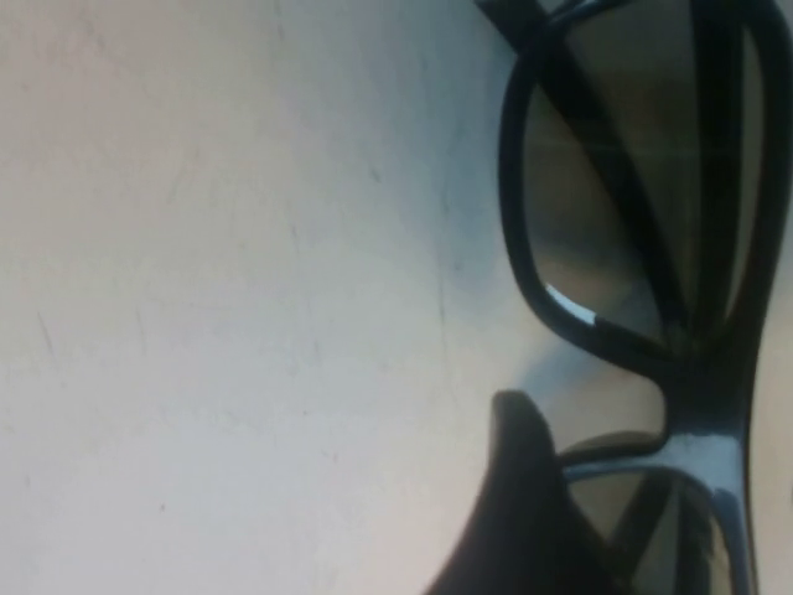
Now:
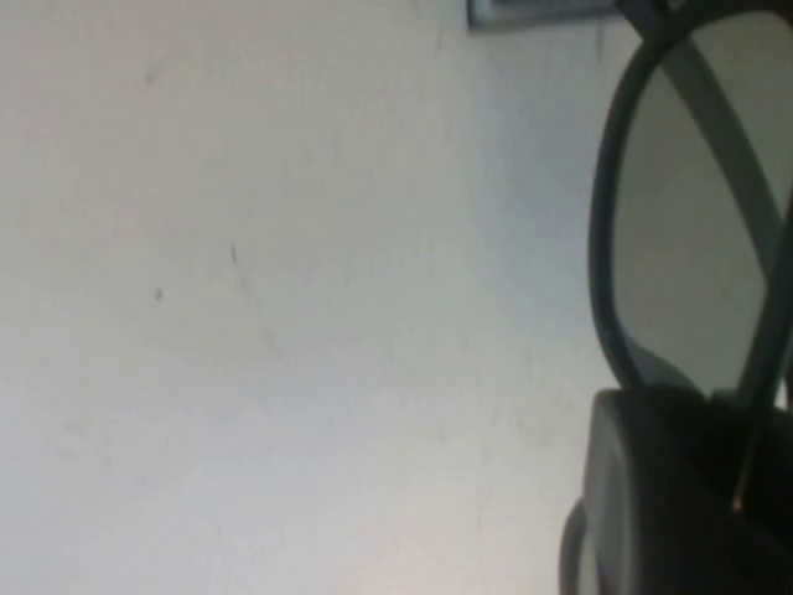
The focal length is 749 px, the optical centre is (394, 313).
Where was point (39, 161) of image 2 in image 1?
out of view
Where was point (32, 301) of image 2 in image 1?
out of view
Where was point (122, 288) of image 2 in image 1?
out of view
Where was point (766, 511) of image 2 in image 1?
on the gripper
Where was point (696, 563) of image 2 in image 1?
on the gripper
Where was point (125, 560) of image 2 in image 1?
out of view
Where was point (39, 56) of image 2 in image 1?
out of view
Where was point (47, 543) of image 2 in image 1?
out of view
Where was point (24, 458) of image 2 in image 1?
out of view
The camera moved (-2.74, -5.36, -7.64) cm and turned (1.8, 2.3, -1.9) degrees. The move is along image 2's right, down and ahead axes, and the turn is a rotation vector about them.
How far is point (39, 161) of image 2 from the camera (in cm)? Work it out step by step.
Same point in image 1: out of view, so can't triangulate
Depth by eye ≈ 22.4 cm
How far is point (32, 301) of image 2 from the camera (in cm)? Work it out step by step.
Same point in image 1: out of view, so can't triangulate
Depth by eye ≈ 23.5 cm
